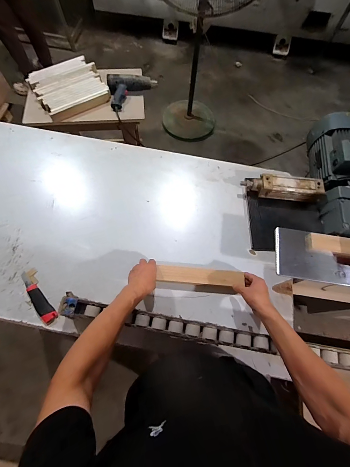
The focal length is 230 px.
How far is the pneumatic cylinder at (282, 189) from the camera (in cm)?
81.5
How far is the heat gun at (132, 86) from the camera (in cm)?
116.5
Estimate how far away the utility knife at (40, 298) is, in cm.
68.2
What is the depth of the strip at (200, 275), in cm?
70.8
